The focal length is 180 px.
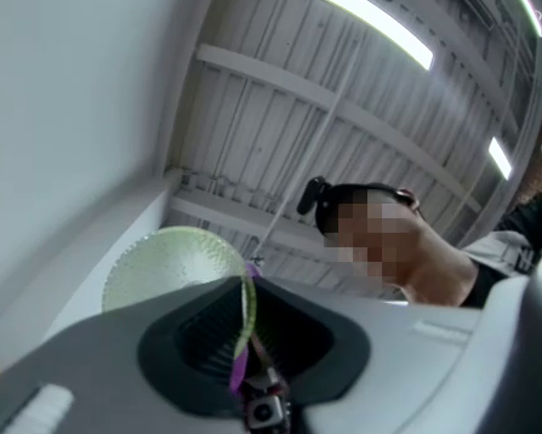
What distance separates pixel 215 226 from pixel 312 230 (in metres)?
1.264

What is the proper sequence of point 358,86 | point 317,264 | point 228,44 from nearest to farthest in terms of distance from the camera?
point 228,44 → point 358,86 → point 317,264

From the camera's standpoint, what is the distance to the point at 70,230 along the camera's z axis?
65.7 centimetres

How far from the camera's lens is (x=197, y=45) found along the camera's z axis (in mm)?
963

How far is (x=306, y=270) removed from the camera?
116.96 inches

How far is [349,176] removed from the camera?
81.84 inches

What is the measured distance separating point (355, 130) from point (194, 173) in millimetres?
1842

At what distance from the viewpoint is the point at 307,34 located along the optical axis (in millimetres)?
1207

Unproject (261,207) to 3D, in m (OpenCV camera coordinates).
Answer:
(-0.115, -0.110, 2.237)

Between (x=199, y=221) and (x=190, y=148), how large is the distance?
3.233 feet

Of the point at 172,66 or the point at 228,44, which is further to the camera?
the point at 228,44

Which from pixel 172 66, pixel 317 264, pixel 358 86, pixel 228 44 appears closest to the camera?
pixel 172 66

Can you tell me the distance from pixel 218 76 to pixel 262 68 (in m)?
0.485

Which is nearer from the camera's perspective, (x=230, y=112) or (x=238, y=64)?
(x=238, y=64)

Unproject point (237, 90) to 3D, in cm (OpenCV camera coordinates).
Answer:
(-28.7, -119.9, 145.2)

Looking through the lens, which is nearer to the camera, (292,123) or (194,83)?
(194,83)

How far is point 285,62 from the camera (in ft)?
4.434

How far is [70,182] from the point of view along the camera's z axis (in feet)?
1.851

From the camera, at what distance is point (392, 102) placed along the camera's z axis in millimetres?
1626

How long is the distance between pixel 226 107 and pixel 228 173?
72.3 cm

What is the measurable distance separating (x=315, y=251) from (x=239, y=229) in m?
1.001

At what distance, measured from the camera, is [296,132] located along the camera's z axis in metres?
1.753

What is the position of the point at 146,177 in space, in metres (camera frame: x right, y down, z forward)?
(-1.132, -0.338, 1.389)
